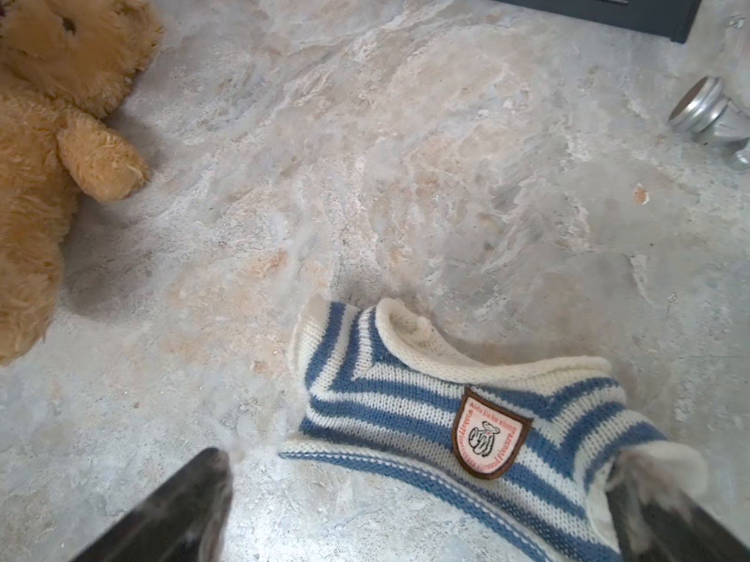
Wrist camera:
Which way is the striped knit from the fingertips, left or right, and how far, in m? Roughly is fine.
left 0.01m
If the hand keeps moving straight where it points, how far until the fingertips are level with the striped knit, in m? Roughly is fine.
approx. 0.09m
